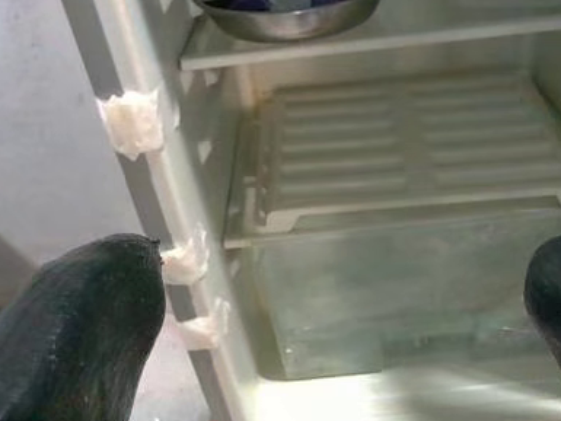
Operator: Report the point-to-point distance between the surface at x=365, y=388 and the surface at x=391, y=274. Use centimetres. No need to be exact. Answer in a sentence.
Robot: The vector from the surface at x=365, y=388 to the surface at x=391, y=274 has a length of 16 cm.
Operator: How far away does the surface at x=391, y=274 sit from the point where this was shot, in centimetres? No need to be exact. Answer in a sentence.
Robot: From the viewpoint of this photo, the surface at x=391, y=274 is 59 cm away.
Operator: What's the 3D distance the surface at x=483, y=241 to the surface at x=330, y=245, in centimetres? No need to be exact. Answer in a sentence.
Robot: The actual distance between the surface at x=483, y=241 and the surface at x=330, y=245 is close to 15 cm.
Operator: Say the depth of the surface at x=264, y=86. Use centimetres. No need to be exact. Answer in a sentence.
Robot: The photo places the surface at x=264, y=86 at a depth of 74 cm.
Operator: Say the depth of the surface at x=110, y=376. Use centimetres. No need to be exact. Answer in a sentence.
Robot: The depth of the surface at x=110, y=376 is 8 cm.
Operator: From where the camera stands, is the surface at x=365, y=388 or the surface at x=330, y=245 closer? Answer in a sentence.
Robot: Weighing the surface at x=365, y=388 against the surface at x=330, y=245 for camera distance, the nearer is the surface at x=330, y=245.
